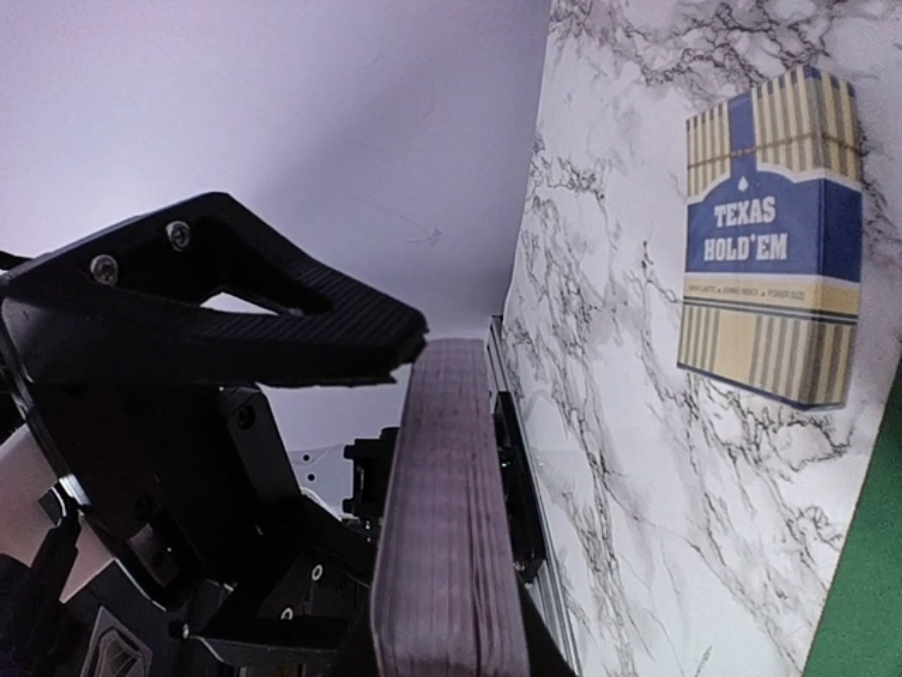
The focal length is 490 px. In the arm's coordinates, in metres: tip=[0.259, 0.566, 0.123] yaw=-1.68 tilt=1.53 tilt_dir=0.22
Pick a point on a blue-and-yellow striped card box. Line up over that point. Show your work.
Blue-and-yellow striped card box: at (775, 158)
Where the gripper would land: (811, 542)
Error right in the picture ≈ 0.072 m (measured parallel to the ground, though from here the point appears left of the landing spot)
Error up in the picture ≈ 0.077 m
Picture right, in the arm's axes = (cos(yaw), sin(yaw)) = (cos(-1.68), sin(-1.68)) = (-0.109, -0.994)
Picture up, in the arm's axes = (-sin(yaw), cos(yaw)) = (0.994, -0.109)
Move = error right * picture right + error up * picture up = 0.072 * (-0.109, -0.994) + 0.077 * (0.994, -0.109) = (0.069, -0.080) m
New position = tip + move = (0.259, 0.566) + (0.069, -0.080) = (0.328, 0.486) m
Length of the move = sqrt(0.069^2 + (-0.080)^2) = 0.106 m
Lined up before moving (within 0.02 m)? 0.106 >= 0.02, so no
